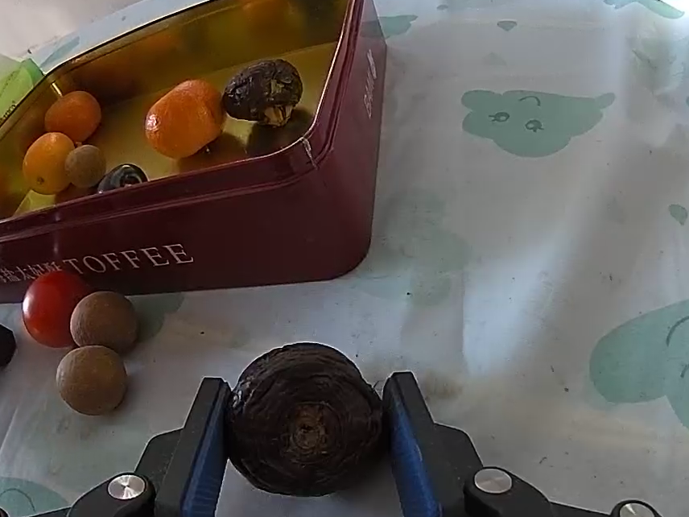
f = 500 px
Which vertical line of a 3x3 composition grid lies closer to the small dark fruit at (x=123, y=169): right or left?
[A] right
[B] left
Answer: [B]
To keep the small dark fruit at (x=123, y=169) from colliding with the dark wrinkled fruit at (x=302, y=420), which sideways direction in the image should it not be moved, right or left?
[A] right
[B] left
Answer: [A]
